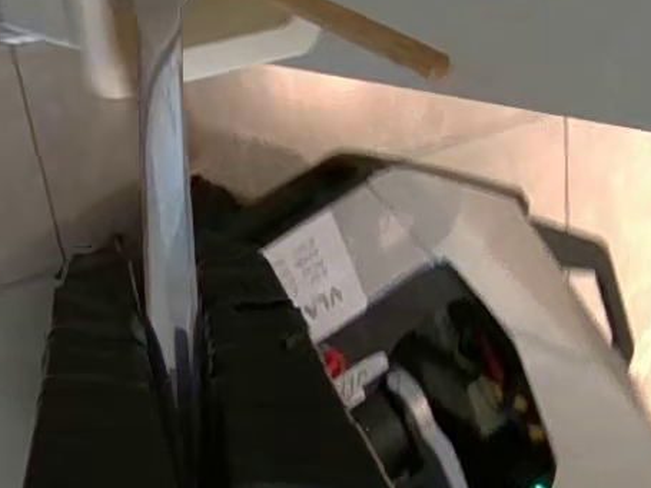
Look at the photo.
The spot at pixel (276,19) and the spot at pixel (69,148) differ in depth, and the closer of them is the spot at pixel (276,19).
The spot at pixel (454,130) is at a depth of 109.1 cm.
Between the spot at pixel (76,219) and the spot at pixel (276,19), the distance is 65.6 cm.
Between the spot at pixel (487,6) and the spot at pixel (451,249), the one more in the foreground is the spot at pixel (487,6).
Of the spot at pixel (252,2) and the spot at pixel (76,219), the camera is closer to the spot at pixel (252,2).
